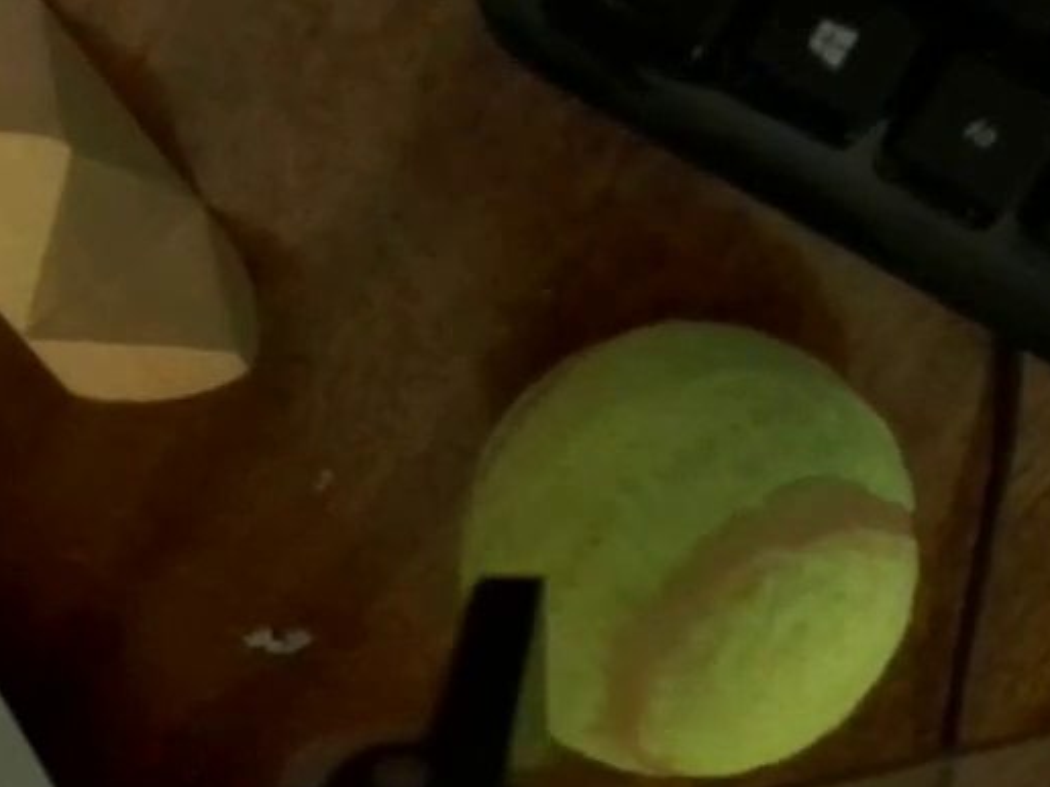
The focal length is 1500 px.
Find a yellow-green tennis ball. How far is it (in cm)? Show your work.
Location: (690, 476)
Opposite edges: (595, 348), (807, 746)
Size in pixels = sqrt((807 - 595)^2 + (746 - 348)^2) = 451 px
Real size ≈ 5.8 cm
Distance = focal length * real size / size in pixels = 1500 * 5.8 / 451 = 19.3 cm
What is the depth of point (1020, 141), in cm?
20.2
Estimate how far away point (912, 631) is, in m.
0.26
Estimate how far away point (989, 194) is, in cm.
20.5
